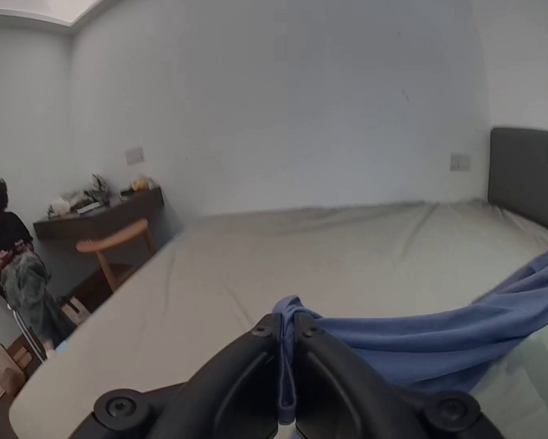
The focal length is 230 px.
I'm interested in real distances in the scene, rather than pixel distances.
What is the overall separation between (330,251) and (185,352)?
24.17 inches

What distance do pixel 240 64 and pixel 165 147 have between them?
0.707 metres

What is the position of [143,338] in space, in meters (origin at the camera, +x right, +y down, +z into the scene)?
(-0.362, 0.324, 0.510)

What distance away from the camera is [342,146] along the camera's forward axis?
1.211m

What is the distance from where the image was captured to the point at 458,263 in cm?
61.1

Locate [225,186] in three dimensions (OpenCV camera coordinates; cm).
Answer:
(-30.2, -20.2, 139.7)

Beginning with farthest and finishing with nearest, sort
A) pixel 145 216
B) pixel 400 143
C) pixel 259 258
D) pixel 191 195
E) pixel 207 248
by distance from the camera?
1. pixel 191 195
2. pixel 145 216
3. pixel 400 143
4. pixel 207 248
5. pixel 259 258

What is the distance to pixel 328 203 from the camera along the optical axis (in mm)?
1336

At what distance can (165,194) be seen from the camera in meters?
1.481

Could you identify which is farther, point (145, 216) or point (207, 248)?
point (145, 216)

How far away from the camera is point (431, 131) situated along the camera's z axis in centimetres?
108.2

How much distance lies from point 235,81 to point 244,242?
0.920 m

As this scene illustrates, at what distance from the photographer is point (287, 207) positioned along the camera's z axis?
4.541ft

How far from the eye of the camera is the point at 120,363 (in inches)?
16.47

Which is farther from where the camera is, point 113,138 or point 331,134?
point 113,138

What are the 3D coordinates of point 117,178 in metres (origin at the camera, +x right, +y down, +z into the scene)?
(-1.218, -0.311, 1.497)

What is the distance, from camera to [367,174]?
1.241m

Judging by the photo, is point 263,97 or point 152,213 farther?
point 152,213

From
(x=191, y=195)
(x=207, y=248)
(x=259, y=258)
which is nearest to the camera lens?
(x=259, y=258)

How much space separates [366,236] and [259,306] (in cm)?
56.6

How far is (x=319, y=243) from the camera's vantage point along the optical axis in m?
0.933

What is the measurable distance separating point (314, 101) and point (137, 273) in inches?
48.42

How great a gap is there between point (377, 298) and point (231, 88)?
4.206 feet
